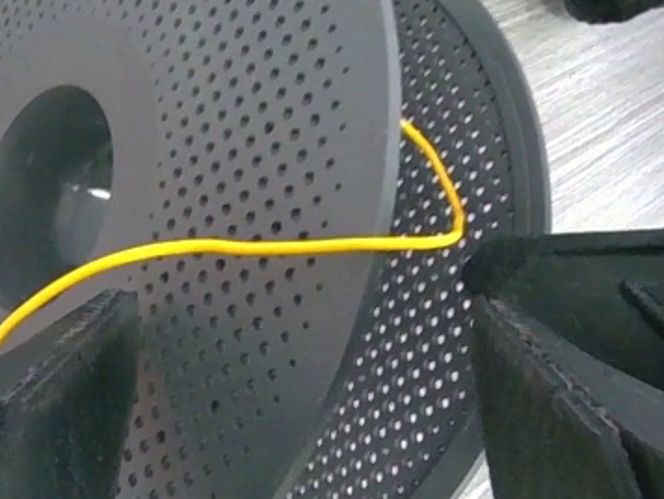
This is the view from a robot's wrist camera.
2 inches — is the spot at [75, 438] closer than that to the camera? True or false?
=> False.
10 inches — is the spot at [380, 28] closer than that to the camera? True or false?
=> True.
3.5 inches — is the spot at [473, 440] closer than that to the camera? True or false?
=> False.
10 inches — is the spot at [127, 144] closer than that to the camera? True or false?
=> True.
